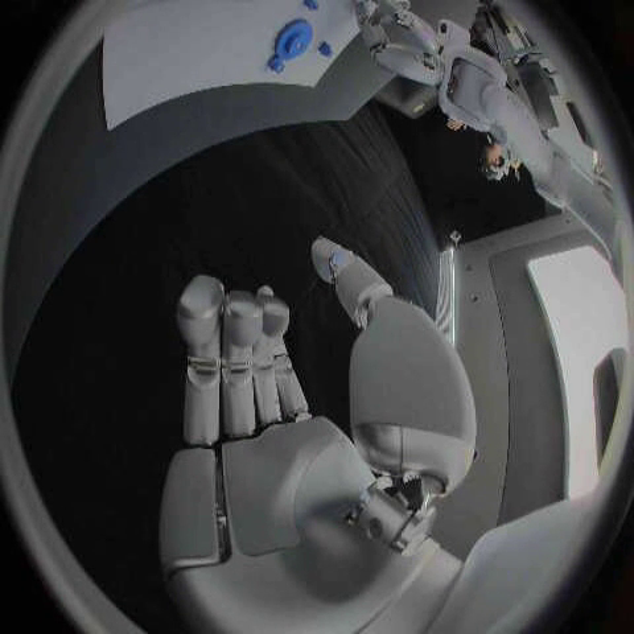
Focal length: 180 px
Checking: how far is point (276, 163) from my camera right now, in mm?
Somewhere near 671 mm.
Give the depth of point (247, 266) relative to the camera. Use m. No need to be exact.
I'd estimate 0.57 m.
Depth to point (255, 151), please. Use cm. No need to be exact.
It's about 61 cm away.
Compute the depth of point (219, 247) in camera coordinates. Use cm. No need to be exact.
51 cm or so.
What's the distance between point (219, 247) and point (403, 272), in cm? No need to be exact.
Best guess: 143 cm.
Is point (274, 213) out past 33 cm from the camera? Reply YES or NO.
YES
